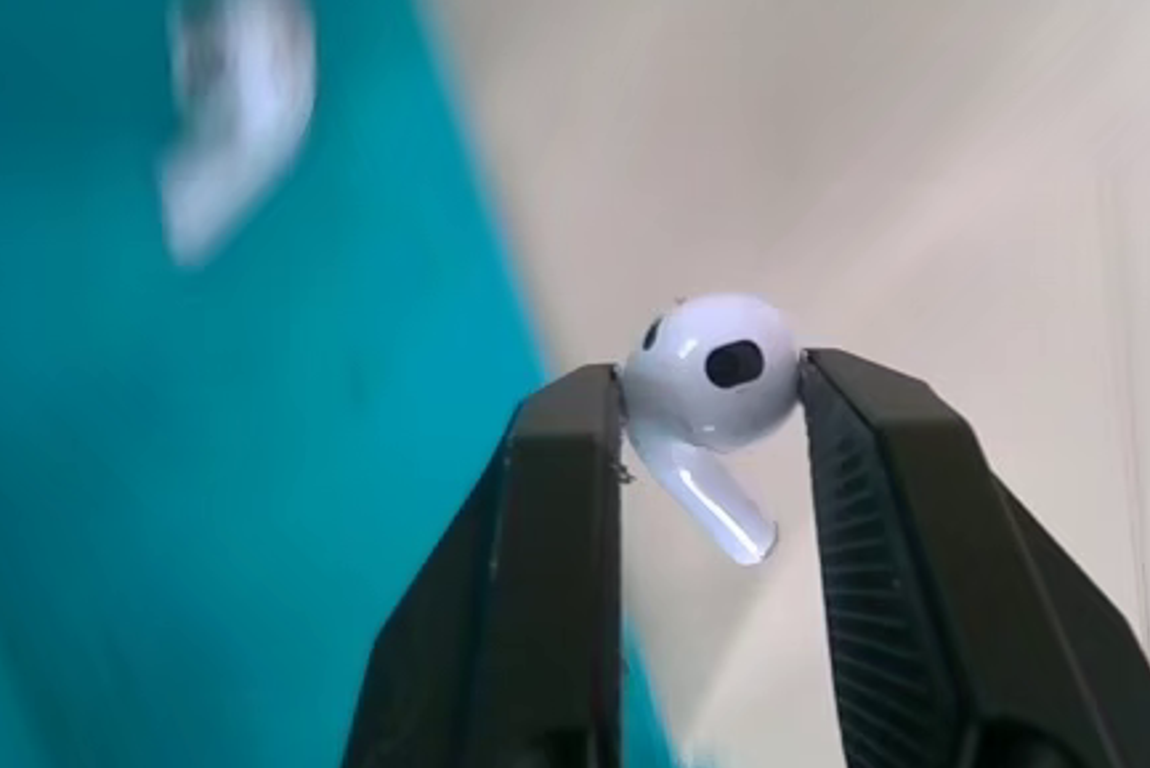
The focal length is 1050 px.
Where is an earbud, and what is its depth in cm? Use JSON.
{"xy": [710, 376], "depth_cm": 10.0}
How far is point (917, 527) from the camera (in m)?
0.069
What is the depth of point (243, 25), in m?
0.152
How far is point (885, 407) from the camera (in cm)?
8.1
